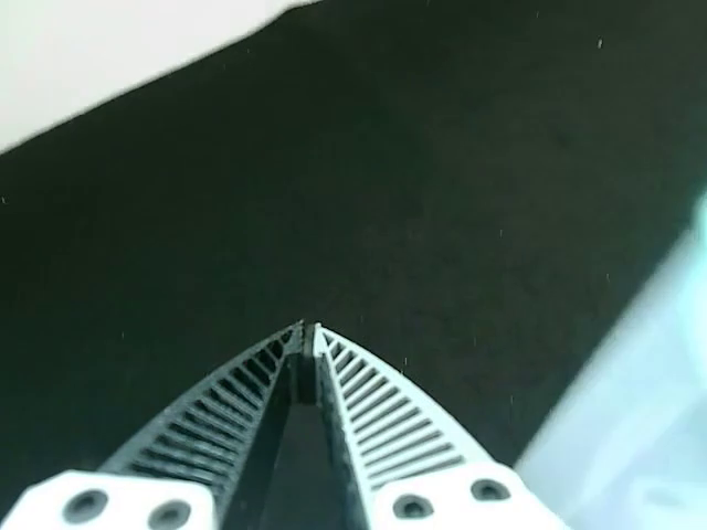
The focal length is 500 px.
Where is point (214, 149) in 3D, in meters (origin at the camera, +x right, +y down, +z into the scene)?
(-0.072, -0.062, 0.285)

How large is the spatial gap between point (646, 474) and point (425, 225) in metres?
0.148

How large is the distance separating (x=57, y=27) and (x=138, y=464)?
1.044 ft

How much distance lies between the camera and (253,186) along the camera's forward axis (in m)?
0.276

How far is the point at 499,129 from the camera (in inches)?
11.40

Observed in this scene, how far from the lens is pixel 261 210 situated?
0.270 meters

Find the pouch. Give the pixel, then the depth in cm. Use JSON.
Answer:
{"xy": [653, 410], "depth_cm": 22.7}

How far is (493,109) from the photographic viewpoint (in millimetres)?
296

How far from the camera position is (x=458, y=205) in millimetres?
266

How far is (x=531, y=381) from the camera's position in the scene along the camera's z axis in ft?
0.754

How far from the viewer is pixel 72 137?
0.288 metres

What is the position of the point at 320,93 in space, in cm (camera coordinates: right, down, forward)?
(-1.2, -9.9, 30.1)

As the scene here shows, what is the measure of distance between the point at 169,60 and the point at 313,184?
0.124 metres

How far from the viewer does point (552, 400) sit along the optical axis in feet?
0.745

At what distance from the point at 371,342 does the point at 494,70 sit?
0.190 m
